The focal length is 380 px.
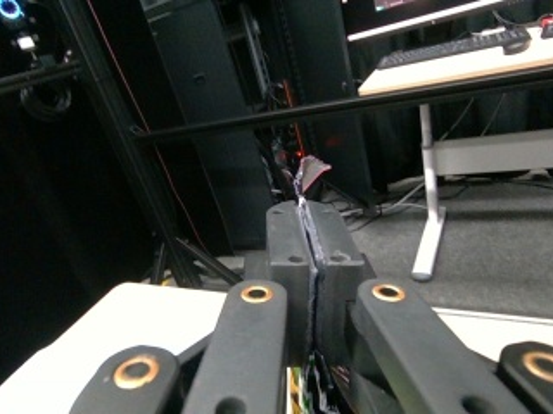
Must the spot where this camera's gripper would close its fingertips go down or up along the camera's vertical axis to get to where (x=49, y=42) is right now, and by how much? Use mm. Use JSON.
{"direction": "up", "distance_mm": 522}

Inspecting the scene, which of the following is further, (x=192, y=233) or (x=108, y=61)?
(x=192, y=233)

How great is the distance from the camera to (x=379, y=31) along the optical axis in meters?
1.39

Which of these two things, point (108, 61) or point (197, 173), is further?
point (197, 173)

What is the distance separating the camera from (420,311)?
0.213ft

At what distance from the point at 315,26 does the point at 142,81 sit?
727 millimetres

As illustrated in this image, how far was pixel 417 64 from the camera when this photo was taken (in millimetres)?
1217

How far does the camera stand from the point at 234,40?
1776 millimetres

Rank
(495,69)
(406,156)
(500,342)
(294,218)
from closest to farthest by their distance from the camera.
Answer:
1. (294,218)
2. (500,342)
3. (495,69)
4. (406,156)

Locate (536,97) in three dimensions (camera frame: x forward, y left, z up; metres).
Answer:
(1.634, -1.124, 0.475)

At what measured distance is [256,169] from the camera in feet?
5.32

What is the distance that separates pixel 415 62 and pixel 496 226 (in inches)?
31.74

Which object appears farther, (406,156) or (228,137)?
(406,156)

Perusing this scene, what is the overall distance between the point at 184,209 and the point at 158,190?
0.17 m

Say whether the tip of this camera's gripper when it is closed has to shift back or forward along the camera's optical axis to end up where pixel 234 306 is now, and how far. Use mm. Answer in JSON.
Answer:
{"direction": "back", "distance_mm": 47}

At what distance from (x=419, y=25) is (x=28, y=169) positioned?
1.40m

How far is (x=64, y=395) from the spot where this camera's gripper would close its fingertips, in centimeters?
45.4

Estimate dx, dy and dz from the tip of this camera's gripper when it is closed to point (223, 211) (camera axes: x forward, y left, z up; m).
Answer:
(1.638, 0.253, -0.013)

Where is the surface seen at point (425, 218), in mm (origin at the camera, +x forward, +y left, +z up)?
(1779, -702, -53)

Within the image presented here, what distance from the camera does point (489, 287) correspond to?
51.48 inches

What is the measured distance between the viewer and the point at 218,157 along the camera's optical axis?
1622 mm

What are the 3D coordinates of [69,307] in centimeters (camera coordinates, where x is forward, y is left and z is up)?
(126.8, 70.9, -34.7)

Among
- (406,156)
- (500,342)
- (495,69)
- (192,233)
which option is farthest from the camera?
(406,156)

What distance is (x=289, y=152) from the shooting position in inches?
80.36

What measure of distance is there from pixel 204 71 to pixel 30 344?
3.683ft

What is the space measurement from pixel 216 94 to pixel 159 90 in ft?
0.72

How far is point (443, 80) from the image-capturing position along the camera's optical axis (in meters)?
0.96
